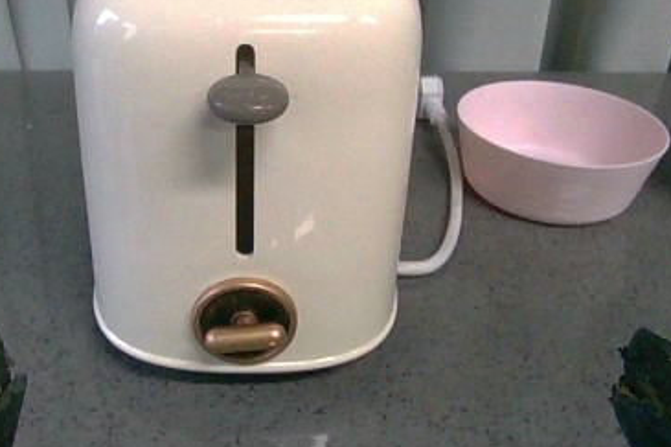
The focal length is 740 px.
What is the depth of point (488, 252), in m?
0.387
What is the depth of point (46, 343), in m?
0.328
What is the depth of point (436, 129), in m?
0.501
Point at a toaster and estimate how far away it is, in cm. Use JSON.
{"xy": [245, 89], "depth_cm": 21.7}
